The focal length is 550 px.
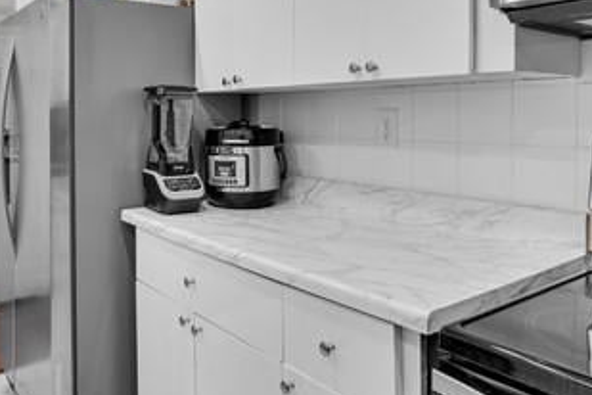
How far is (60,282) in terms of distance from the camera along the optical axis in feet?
6.22

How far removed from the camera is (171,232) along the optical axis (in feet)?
5.44

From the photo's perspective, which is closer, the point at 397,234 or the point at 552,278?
the point at 552,278

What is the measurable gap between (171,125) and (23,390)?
1.27m

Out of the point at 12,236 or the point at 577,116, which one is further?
the point at 12,236

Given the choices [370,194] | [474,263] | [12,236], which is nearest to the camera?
[474,263]

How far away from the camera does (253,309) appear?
1371 mm

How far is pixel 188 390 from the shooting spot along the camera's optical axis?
5.42 ft

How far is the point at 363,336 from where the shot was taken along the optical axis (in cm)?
110

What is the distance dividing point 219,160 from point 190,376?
0.73m

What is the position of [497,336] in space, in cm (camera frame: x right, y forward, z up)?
(31, 95, -21)

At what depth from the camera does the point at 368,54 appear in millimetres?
1439

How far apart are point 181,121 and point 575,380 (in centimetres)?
159

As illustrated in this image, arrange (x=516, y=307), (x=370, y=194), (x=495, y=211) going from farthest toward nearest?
(x=370, y=194), (x=495, y=211), (x=516, y=307)

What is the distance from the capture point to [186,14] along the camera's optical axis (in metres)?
2.03

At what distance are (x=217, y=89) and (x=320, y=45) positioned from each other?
0.55 metres

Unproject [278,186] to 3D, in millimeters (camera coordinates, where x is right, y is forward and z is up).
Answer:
(-72, 2080, 46)

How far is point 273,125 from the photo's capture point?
2.27 m

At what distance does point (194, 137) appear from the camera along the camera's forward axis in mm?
2090

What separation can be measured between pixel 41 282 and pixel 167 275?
643 millimetres

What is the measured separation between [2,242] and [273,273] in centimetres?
178

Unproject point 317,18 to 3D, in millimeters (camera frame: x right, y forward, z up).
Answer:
(60, 1570, 530)
